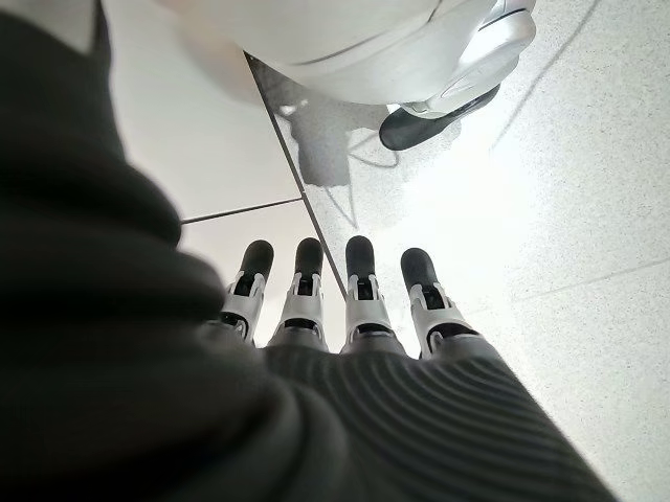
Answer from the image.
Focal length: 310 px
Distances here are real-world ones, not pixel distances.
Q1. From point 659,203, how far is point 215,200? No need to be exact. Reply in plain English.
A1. A straight line from point 659,203 to point 215,200 would be 64 cm long.

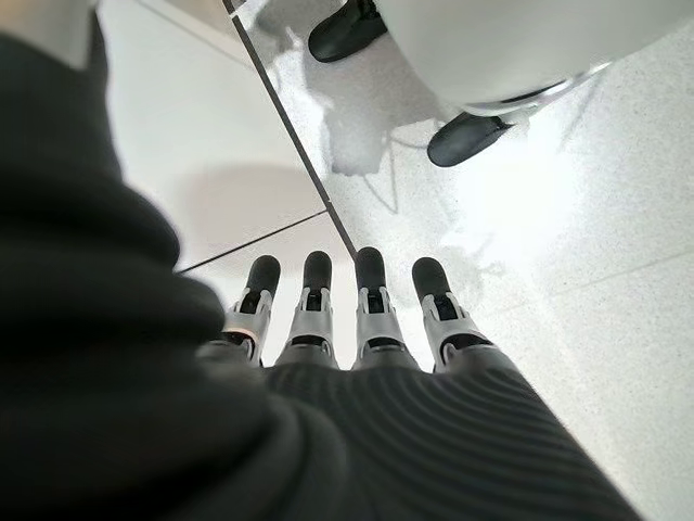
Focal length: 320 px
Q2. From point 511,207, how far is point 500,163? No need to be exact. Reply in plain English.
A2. A straight line from point 511,207 to point 500,163 would be 8 cm long.

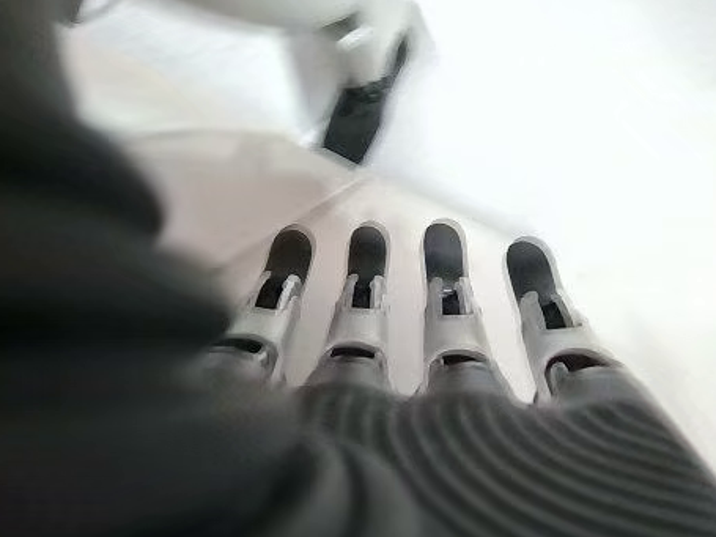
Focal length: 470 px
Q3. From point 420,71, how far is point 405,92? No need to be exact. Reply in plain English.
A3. A straight line from point 420,71 to point 405,92 would be 3 cm long.

